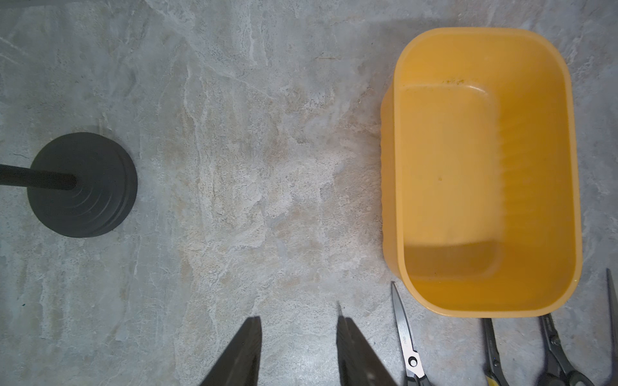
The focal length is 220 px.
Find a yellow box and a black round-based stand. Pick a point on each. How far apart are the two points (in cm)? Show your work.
Yellow box: at (481, 228), depth ~ 24.8 cm
Black round-based stand: at (80, 179), depth ~ 22.7 cm
Offset across the image ~ 44.2 cm
Depth offset = 24.8 - 22.7 = 2.1 cm
Total distance = sqrt(offset across the image**2 + depth offset**2) = sqrt(44.2**2 + 2.1**2) = 44.2 cm
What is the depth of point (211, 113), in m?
0.253
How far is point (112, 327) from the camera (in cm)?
23.8
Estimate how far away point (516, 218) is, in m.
0.238
